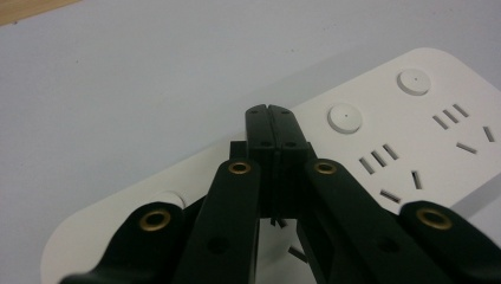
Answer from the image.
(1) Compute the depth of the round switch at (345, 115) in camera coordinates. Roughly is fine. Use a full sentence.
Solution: The photo places the round switch at (345, 115) at a depth of 12 centimeters.
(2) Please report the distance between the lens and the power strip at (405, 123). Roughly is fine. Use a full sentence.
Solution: The power strip at (405, 123) sits 12 centimeters from the camera.
